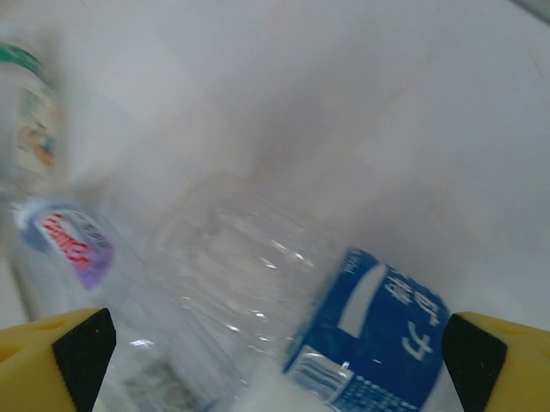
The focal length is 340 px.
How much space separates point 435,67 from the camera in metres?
0.205

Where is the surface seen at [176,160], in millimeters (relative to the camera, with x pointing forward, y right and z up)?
(243, -70, 33)

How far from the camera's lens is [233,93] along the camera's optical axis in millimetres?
246

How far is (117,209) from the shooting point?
0.246 meters

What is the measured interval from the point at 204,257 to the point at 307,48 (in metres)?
0.161

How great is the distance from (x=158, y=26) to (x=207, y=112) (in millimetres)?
113

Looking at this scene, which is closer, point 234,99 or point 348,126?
point 348,126

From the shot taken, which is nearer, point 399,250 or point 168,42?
point 399,250

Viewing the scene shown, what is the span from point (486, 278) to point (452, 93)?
0.107m

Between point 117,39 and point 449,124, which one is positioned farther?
point 117,39

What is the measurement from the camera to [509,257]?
16.5 cm

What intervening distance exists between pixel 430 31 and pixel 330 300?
191 millimetres

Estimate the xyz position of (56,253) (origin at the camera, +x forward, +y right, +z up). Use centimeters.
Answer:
(18.4, -11.9, -2.6)

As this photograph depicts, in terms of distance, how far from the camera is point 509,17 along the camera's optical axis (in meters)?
0.201

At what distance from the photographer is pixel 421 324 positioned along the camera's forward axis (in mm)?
118

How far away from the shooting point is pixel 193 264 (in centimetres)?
21.4

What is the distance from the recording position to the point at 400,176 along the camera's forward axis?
0.631 feet

